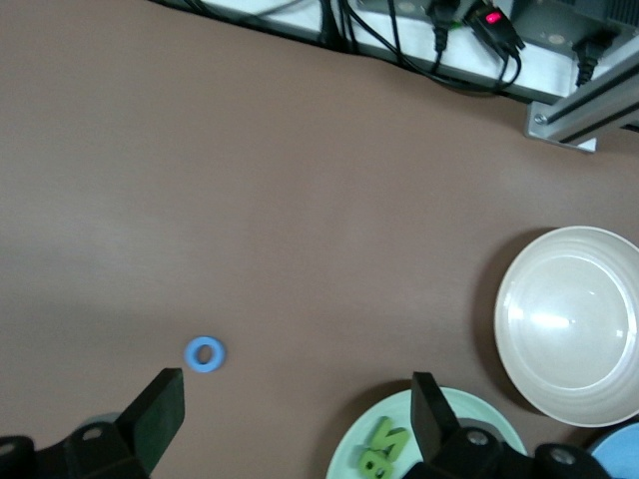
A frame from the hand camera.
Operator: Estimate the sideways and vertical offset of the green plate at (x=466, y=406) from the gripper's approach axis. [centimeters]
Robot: 14.7 to the right; 10.9 down
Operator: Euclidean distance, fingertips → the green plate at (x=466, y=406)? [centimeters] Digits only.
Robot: 26.5
